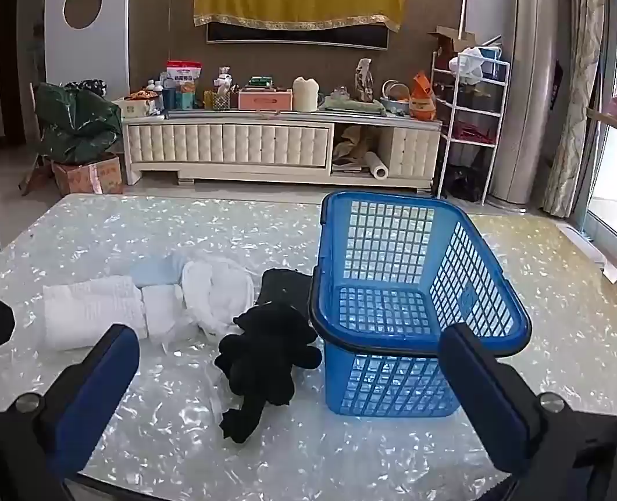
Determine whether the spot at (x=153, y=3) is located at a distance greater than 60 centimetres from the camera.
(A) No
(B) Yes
B
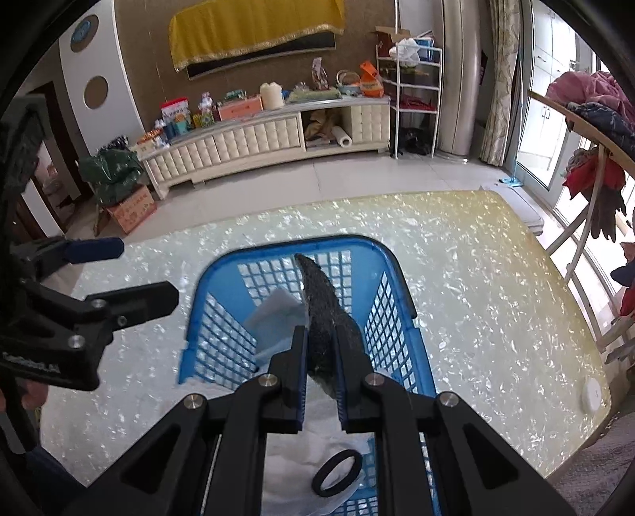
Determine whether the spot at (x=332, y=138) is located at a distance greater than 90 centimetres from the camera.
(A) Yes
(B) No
A
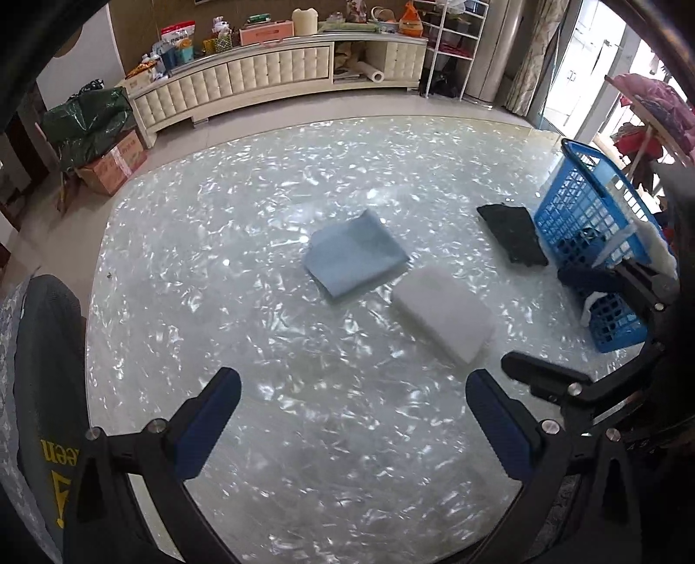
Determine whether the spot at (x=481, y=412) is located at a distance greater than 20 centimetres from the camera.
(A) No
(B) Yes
A
